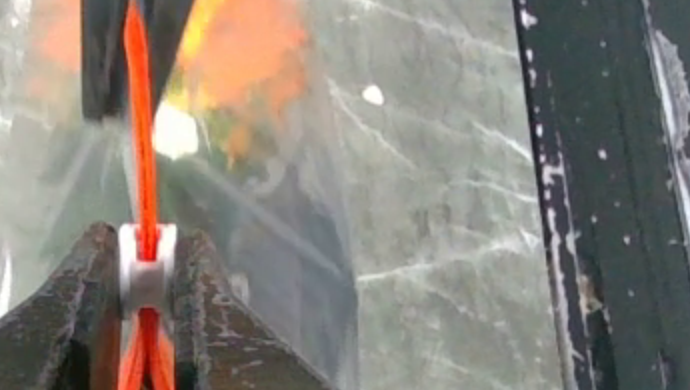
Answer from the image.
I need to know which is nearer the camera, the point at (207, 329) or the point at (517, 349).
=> The point at (207, 329).
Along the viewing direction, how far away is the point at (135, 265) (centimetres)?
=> Around 12.6cm.
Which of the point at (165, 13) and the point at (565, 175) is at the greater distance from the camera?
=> The point at (565, 175).
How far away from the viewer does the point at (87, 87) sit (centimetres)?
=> Around 13.7cm.
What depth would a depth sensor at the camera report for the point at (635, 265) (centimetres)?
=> Around 41.0cm.
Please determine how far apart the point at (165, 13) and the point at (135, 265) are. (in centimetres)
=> Around 3.9cm.
